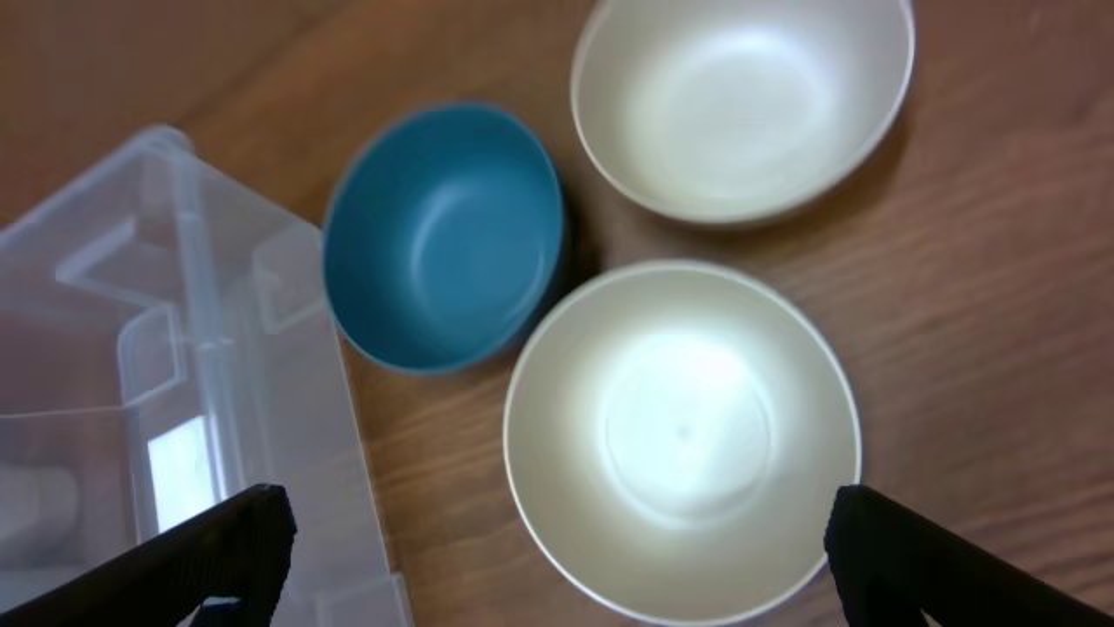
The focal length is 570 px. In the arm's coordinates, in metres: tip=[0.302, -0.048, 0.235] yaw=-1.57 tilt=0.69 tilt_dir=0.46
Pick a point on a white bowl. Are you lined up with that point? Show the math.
White bowl: at (683, 451)
Where the gripper would land, going straight down: (703, 445)
Offset right in the image ≈ -0.012 m
Offset up in the image ≈ -0.004 m
Image right, in the arm's axes = (cos(yaw), sin(yaw)) = (cos(-1.57), sin(-1.57)) = (0.001, -1.000)
Image up, in the arm's axes = (-sin(yaw), cos(yaw)) = (1.000, 0.001)
Move = offset right * image right + offset up * image up = -0.012 * (0.001, -1.000) + (-0.004) * (1.000, 0.001) = (-0.004, 0.012) m
New position = tip + move = (0.302, -0.048) + (-0.004, 0.012) = (0.298, -0.036) m
Length of the move = sqrt((-0.004)^2 + 0.012^2) = 0.013 m
Lined up (within 0.02 m)? 0.013 < 0.02, so yes
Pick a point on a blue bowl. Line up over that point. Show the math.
Blue bowl: at (446, 215)
Where the gripper would land, going straight down: (703, 445)
Offset right in the image ≈ -0.173 m
Offset up in the image ≈ 0.158 m
Image right, in the arm's axes = (cos(yaw), sin(yaw)) = (cos(-1.57), sin(-1.57)) = (0.001, -1.000)
Image up, in the arm's axes = (-sin(yaw), cos(yaw)) = (1.000, 0.001)
Move = offset right * image right + offset up * image up = -0.173 * (0.001, -1.000) + 0.158 * (1.000, 0.001) = (0.158, 0.173) m
New position = tip + move = (0.302, -0.048) + (0.158, 0.173) = (0.460, 0.125) m
Length of the move = sqrt(0.158^2 + 0.173^2) = 0.234 m
Already lined up (within 0.02 m)? 0.234 >= 0.02, so no
